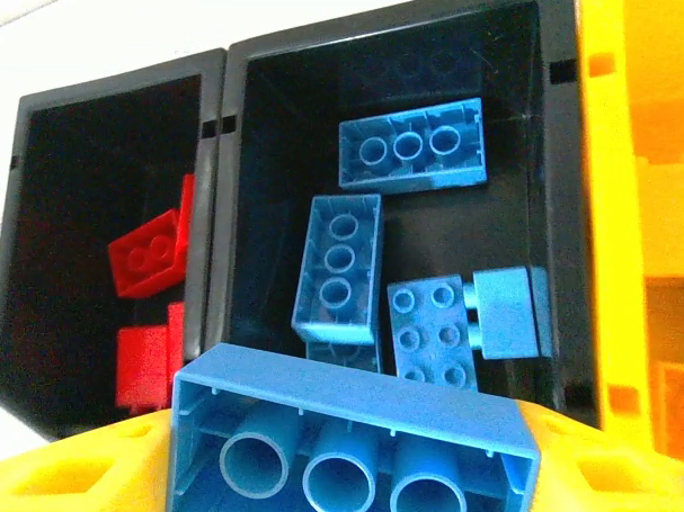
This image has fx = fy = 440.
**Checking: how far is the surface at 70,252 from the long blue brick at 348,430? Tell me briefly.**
From the surface at 70,252 to the long blue brick at 348,430 it is 8.2 in.

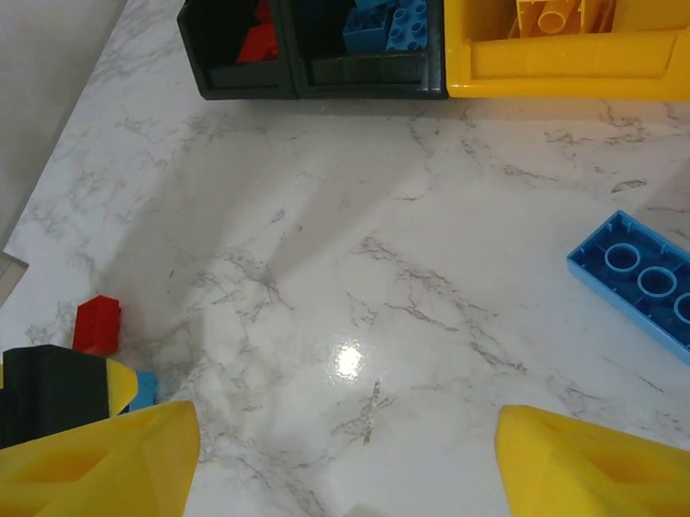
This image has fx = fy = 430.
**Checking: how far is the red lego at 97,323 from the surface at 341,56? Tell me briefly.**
From the red lego at 97,323 to the surface at 341,56 it is 11.5 in.

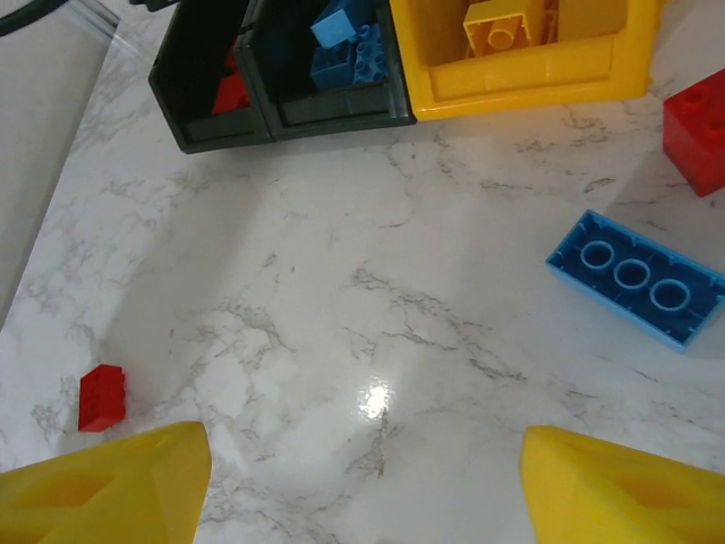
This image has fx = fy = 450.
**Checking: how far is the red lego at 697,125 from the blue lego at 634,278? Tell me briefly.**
From the red lego at 697,125 to the blue lego at 634,278 it is 2.5 in.

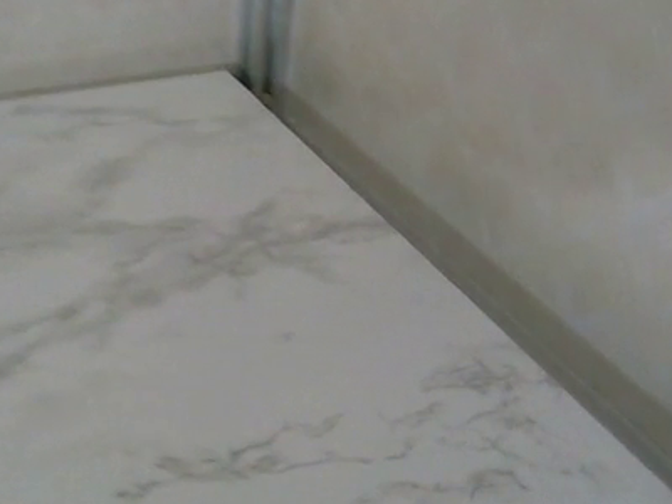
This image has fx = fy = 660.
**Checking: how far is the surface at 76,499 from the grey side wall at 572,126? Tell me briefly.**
From the surface at 76,499 to the grey side wall at 572,126 it is 11.2 in.

